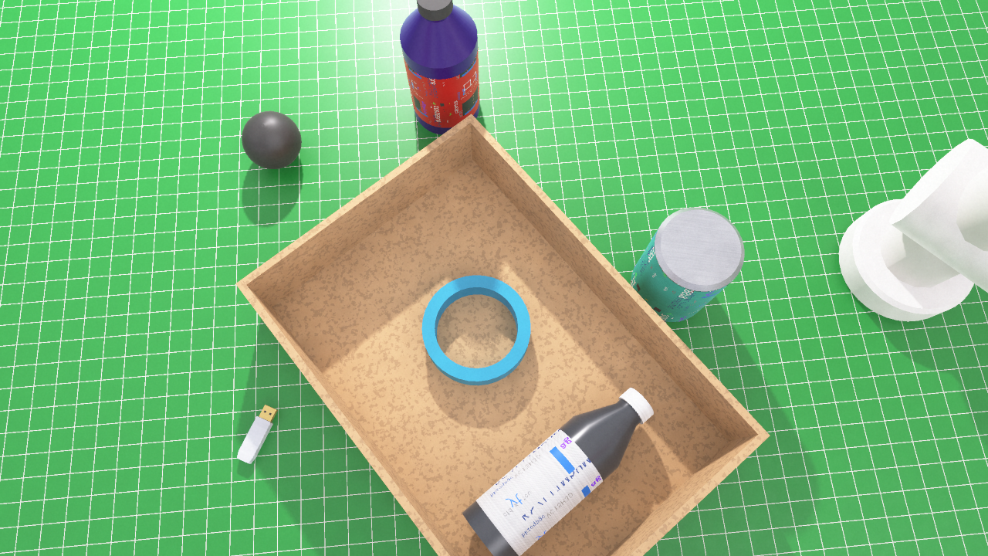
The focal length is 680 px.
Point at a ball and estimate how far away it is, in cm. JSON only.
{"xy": [271, 140], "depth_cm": 65.3}
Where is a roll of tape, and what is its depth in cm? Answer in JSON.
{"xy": [458, 293], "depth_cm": 63.8}
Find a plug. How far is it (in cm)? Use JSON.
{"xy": [257, 435], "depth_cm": 61.2}
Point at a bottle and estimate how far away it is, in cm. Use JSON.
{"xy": [441, 64], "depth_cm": 60.1}
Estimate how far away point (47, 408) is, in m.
0.627
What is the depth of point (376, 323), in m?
0.649
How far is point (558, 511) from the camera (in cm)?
55.3
